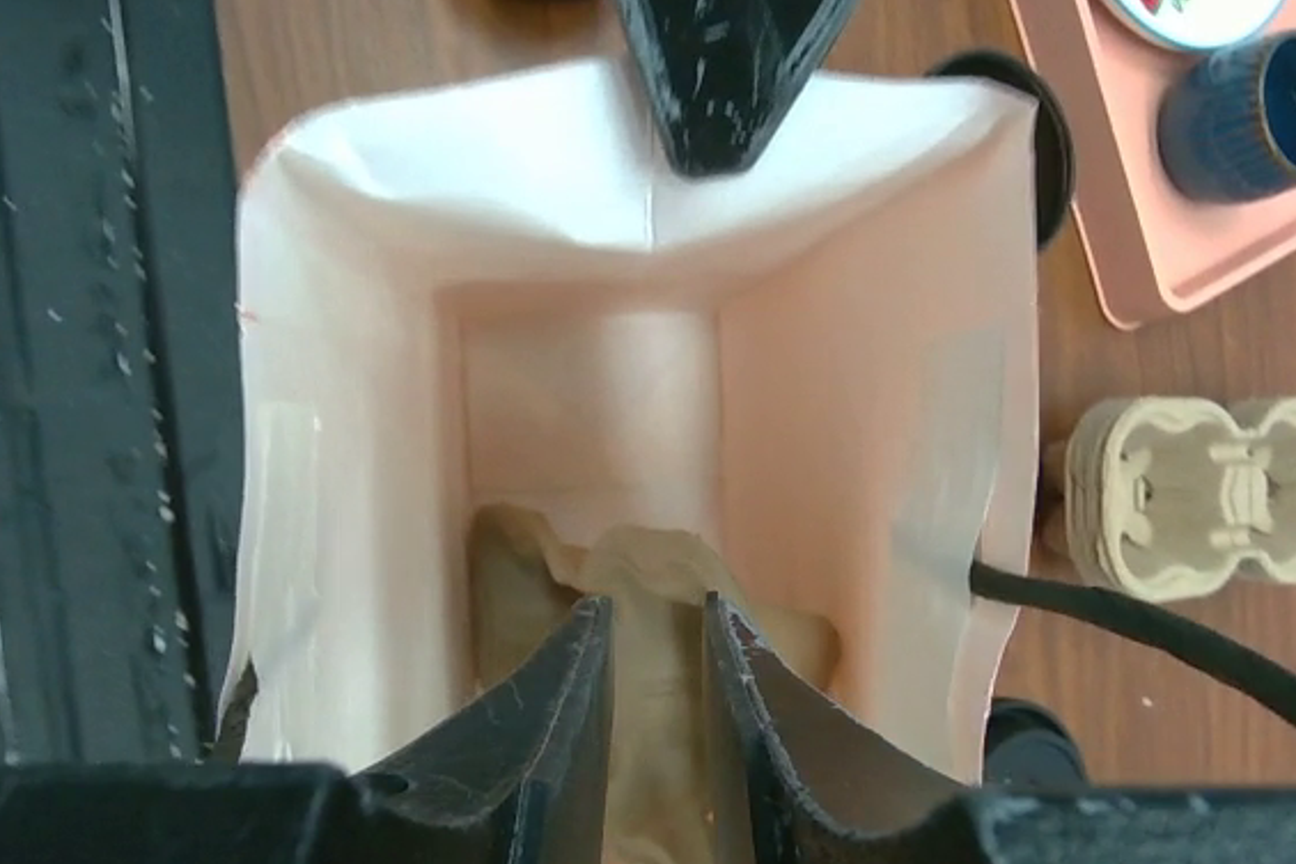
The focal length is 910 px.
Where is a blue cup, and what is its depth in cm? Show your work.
Location: (1253, 122)
Edge pixels: (1232, 46), (1274, 194)
Size in pixels = √((1274 − 1232)² + (194 − 46)²) = 154 px
Actual size ≈ 8.2 cm
Distance from the camera = focal length × actual size ÷ size in pixels = 910 × 8.2 ÷ 154 = 48.5 cm
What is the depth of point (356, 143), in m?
0.13
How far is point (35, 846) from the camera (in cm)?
3.2
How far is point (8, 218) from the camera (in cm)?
32.1
